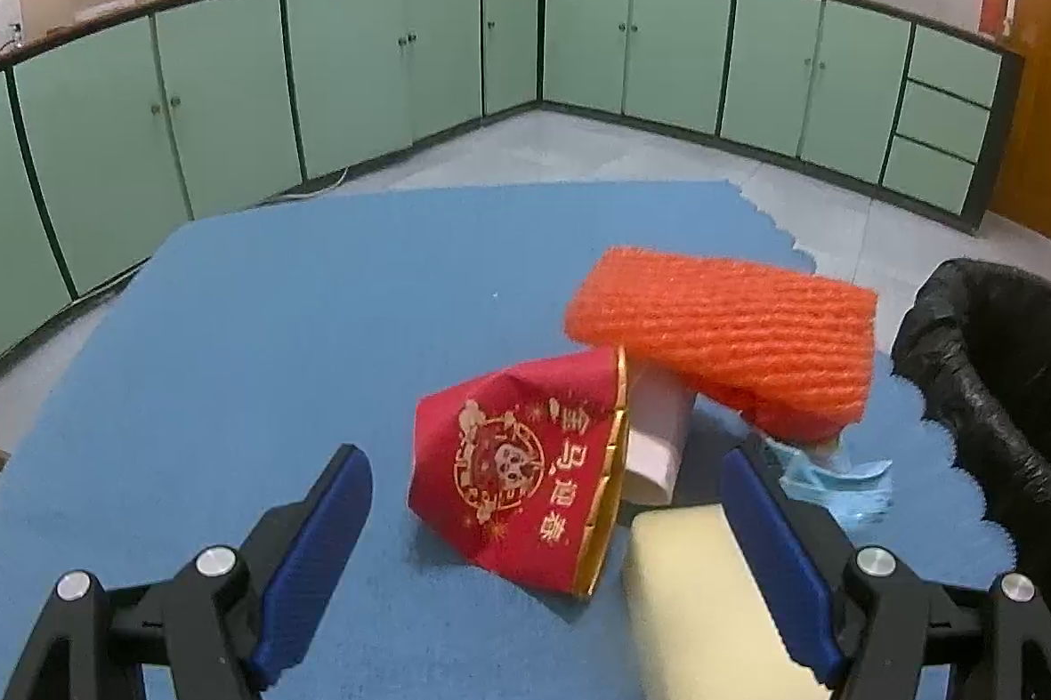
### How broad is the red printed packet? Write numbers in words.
seventy-seven millimetres

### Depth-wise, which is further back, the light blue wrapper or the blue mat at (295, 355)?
the blue mat

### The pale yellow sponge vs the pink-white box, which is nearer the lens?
the pale yellow sponge

